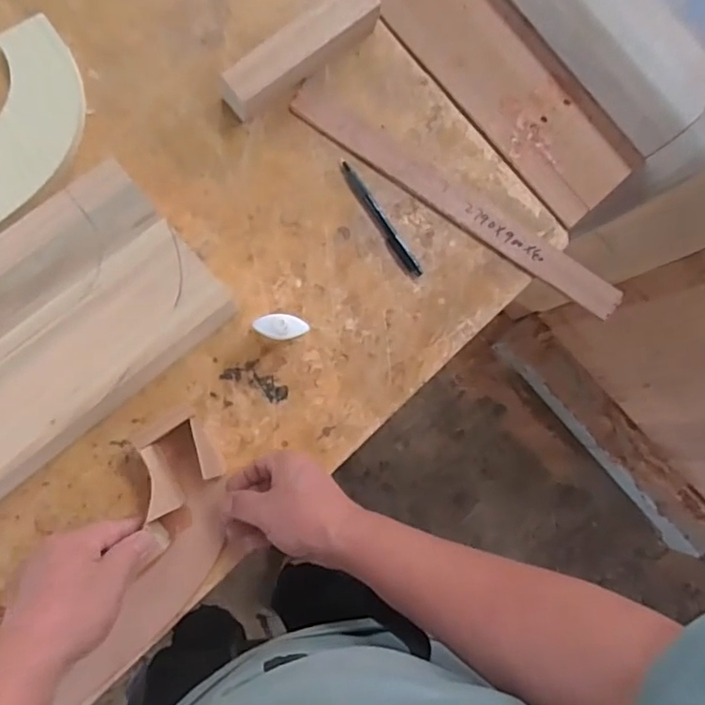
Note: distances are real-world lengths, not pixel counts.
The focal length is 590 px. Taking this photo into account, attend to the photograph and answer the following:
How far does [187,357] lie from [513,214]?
36.0 centimetres

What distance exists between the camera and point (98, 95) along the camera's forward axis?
1.850 ft

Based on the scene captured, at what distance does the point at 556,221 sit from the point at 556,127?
0.104 metres

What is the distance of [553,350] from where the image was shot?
50.94 inches

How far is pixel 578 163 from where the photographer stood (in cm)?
62.5

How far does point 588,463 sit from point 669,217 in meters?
0.699

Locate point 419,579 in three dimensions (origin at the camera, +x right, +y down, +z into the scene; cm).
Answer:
(4.7, 15.9, 41.1)

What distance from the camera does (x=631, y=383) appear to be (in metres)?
1.218

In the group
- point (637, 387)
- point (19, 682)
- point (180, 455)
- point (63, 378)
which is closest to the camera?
point (19, 682)

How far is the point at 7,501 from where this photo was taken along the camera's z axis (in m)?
0.526

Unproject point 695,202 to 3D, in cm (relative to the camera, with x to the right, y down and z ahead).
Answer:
(47.5, -20.7, 81.4)

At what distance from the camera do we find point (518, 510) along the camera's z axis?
1349mm

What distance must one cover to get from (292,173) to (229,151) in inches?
2.55

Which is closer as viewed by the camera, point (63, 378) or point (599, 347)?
point (63, 378)

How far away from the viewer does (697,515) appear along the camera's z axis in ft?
4.290

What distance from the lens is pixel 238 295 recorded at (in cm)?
56.7

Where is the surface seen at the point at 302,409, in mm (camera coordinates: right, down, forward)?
(-49, 55, 570)

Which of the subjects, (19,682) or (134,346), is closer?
(19,682)

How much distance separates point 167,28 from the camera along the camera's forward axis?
22.86 inches

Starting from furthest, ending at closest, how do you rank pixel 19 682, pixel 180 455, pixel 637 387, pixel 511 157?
pixel 637 387 > pixel 511 157 > pixel 180 455 > pixel 19 682

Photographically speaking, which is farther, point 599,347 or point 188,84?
point 599,347

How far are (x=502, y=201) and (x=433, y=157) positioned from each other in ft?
0.279

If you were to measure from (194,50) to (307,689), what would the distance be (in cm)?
56.5
